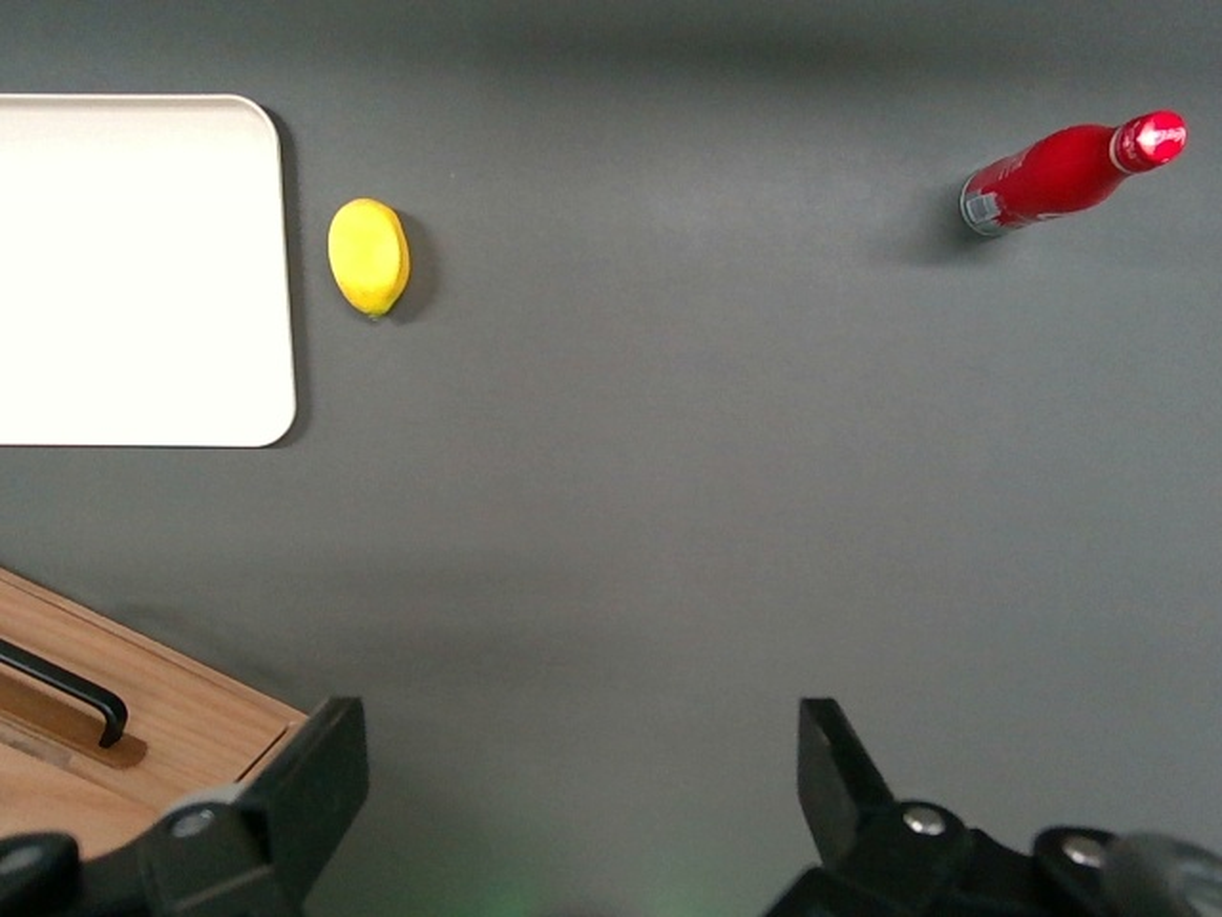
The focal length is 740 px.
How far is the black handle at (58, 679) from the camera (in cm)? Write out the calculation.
Real size ≈ 9.3 cm
Edge pixels: (19, 646), (123, 733)
Size in pixels = √((123 - 19)² + (733 - 646)²) = 136 px
Depth = focal length × real size / size in pixels = 740 × 9.3 / 136 = 50.6 cm
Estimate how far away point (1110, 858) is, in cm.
8.5
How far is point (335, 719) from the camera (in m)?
0.132
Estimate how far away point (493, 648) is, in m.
0.633
